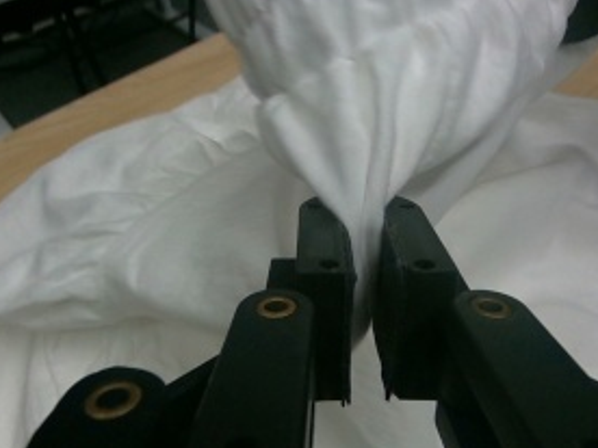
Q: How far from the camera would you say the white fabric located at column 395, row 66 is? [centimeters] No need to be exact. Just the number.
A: 10
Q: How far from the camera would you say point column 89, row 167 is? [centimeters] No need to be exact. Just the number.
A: 32
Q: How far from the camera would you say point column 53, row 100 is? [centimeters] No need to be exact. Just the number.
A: 160
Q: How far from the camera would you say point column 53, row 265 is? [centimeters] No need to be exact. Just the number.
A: 25
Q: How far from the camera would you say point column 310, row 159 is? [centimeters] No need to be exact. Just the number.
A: 10
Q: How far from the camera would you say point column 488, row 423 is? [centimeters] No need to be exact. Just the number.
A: 6
